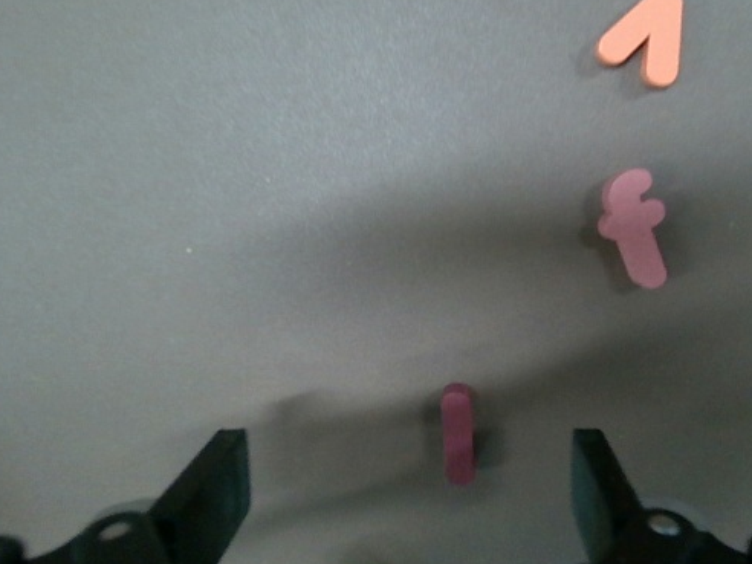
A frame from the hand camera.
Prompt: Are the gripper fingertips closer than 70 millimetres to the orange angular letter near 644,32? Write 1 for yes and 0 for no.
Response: 0

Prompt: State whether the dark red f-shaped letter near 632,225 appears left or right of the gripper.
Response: right

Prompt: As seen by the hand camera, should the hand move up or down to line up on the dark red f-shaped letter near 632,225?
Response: up

